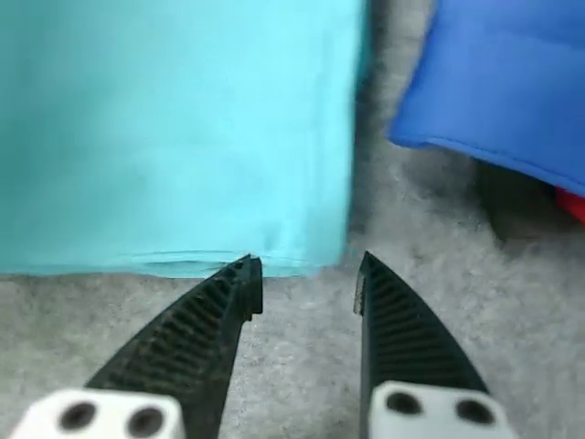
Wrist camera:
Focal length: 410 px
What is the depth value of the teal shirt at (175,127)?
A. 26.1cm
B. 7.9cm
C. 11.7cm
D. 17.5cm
D. 17.5cm
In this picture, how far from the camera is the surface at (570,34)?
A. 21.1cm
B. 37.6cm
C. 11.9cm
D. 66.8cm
C. 11.9cm
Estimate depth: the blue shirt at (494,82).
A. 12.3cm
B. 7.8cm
A. 12.3cm
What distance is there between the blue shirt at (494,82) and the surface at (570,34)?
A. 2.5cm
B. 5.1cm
A. 2.5cm
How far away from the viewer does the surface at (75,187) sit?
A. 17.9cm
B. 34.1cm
A. 17.9cm
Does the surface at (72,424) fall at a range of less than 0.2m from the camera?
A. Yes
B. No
A. Yes
